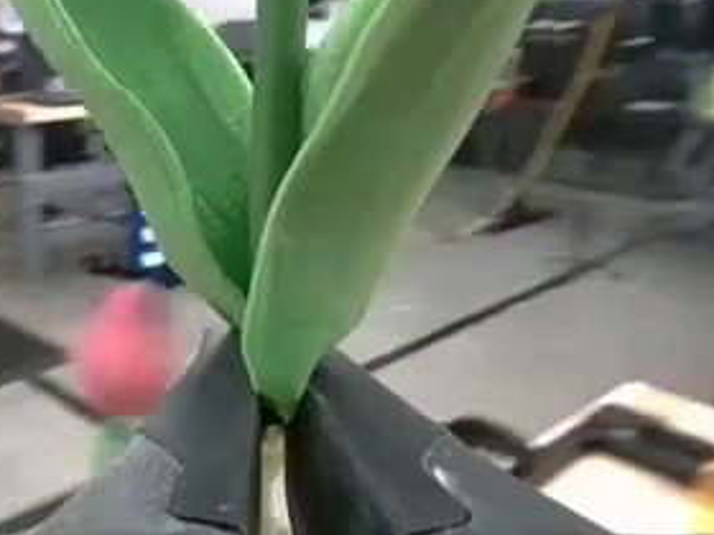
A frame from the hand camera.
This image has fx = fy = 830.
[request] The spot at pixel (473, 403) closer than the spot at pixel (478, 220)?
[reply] yes
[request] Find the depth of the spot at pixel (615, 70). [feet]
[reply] 16.0
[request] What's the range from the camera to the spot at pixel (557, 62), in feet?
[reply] 15.4
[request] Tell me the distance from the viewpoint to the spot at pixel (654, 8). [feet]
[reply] 15.8
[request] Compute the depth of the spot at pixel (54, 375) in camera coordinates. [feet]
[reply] 9.1
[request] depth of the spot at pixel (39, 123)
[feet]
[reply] 10.6
